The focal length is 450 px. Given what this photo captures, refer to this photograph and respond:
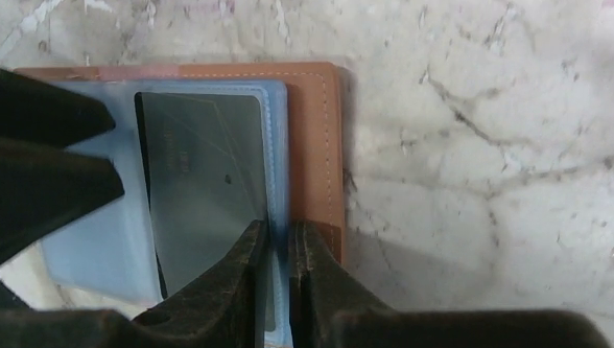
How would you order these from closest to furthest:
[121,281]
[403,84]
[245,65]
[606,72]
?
[606,72]
[403,84]
[245,65]
[121,281]

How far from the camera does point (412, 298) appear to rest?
0.469 ft

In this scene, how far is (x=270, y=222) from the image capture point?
0.152 metres

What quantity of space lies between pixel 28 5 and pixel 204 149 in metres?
0.119

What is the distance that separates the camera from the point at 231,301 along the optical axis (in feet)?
0.270

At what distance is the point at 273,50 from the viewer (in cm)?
14.8

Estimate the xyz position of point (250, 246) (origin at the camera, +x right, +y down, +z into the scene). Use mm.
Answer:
(-15, 18, 116)

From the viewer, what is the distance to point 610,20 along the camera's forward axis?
0.106 metres

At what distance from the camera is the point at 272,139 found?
0.478 ft

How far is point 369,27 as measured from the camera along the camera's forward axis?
132 millimetres

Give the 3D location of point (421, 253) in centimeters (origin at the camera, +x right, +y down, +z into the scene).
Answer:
(3.5, 2.4, 13.9)

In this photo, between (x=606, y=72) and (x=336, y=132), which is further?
(x=336, y=132)

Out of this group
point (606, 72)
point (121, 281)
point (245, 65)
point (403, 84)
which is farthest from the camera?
point (121, 281)

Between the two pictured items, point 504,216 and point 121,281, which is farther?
point 121,281

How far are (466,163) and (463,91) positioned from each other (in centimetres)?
2.0

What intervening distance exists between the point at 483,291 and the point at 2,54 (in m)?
0.234

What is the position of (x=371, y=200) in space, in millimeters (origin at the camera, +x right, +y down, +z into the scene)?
(20, 8, 142)

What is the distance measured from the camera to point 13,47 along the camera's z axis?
21.0 centimetres

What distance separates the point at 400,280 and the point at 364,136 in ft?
0.154

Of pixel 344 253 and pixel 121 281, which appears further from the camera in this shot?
pixel 121 281

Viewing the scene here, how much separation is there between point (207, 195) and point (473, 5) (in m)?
0.104

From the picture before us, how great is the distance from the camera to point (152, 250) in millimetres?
180

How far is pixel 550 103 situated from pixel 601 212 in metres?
0.030
